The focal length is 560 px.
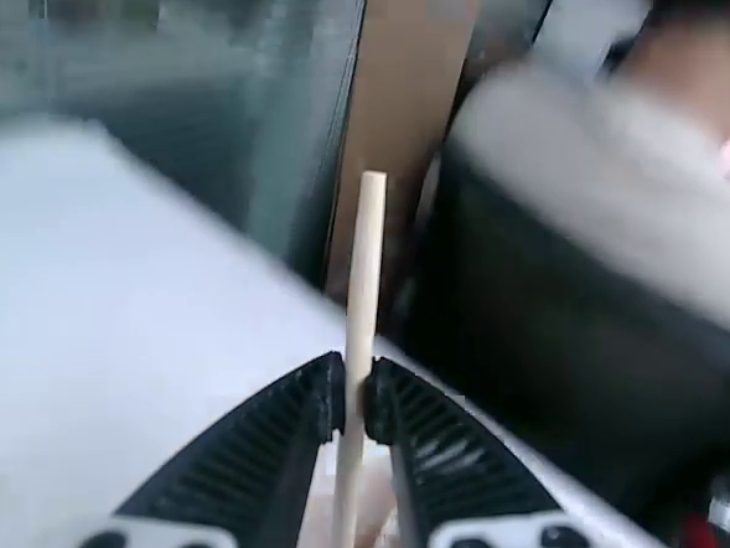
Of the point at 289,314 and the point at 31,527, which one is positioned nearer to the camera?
the point at 31,527

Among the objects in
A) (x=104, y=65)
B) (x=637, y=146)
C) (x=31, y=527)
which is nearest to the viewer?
(x=31, y=527)

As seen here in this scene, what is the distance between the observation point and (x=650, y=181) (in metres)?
0.523

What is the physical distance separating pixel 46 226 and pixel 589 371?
586 mm

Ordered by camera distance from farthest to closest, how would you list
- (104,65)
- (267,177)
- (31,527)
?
(267,177)
(104,65)
(31,527)

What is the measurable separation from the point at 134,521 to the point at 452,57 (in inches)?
53.47

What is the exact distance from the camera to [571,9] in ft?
6.048

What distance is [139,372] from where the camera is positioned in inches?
18.27

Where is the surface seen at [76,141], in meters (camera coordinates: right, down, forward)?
(-0.353, -0.162, 0.697)

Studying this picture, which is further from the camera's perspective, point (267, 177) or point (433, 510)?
point (267, 177)

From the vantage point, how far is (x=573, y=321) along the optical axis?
1.952ft

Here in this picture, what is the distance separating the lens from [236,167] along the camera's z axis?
107.8cm

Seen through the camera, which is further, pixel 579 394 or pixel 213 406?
pixel 579 394

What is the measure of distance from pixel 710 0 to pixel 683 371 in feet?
1.148

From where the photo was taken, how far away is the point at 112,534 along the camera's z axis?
0.251ft

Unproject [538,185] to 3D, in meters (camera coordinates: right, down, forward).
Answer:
(0.181, -0.093, 0.581)

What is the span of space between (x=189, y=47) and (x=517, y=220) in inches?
24.53

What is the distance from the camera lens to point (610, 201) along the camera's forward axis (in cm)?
53.9

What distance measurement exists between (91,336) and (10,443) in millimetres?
109

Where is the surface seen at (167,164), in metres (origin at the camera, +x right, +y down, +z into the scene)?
(-0.333, -0.185, 0.957)

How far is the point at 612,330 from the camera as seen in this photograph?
1.865 feet

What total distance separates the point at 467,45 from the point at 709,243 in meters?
0.974

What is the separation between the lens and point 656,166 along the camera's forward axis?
52.0 cm
